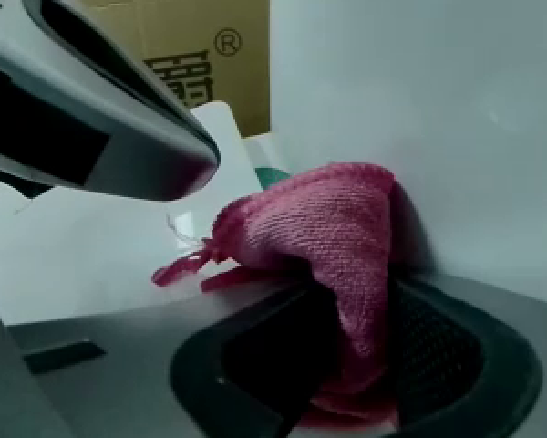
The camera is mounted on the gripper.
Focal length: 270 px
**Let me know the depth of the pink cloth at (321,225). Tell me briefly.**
About 0.097 meters from the camera.

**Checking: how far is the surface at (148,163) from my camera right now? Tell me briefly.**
Estimated at 0.088 meters.

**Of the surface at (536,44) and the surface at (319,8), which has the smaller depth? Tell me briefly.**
The closer one is the surface at (536,44).

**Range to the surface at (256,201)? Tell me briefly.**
Roughly 0.114 meters from the viewpoint.

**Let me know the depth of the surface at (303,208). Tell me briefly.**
Approximately 0.101 meters.

